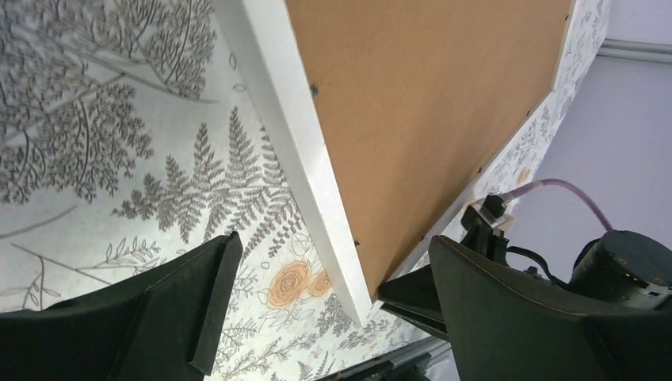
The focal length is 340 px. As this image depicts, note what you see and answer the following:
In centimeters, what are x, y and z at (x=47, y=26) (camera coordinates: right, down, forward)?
(-9.2, -5.3, 10.7)

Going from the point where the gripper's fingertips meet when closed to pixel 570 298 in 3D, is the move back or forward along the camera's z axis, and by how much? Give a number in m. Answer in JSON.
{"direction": "back", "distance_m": 0.074}

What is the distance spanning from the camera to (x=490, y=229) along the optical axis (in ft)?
1.076

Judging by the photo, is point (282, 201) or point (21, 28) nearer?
point (21, 28)

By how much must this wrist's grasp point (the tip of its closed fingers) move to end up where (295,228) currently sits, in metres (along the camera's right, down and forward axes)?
(-0.027, 0.005, 0.084)

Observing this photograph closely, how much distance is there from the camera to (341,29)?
0.169m

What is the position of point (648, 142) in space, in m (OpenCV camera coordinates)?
(0.643, -0.107, 0.697)

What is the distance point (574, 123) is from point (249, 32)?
2.858 feet

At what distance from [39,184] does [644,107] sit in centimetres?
97.5

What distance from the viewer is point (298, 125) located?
16.9cm

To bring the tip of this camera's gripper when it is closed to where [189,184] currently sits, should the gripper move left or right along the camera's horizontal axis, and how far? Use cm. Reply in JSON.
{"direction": "left", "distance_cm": 7.0}

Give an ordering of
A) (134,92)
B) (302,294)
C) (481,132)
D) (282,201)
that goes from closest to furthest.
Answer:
(134,92)
(282,201)
(302,294)
(481,132)

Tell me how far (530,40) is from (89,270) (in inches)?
17.95

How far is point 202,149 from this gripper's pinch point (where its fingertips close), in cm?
7.5

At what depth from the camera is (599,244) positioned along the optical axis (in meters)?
0.263

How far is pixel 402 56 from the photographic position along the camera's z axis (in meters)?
0.215

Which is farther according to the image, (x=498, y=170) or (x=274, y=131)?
(x=498, y=170)

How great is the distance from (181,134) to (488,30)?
27.7 cm

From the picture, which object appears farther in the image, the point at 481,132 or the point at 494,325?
the point at 481,132

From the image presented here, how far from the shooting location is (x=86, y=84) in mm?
120

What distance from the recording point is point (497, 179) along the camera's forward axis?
0.543 m

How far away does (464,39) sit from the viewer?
0.886 ft

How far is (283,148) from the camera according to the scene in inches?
7.27

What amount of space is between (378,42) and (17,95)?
16.2 cm

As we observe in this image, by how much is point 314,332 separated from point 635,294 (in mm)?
252

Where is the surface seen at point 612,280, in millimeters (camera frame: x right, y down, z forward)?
(206, 65, 252)

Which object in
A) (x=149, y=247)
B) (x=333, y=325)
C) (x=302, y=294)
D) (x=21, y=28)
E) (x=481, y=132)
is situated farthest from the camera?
(x=481, y=132)
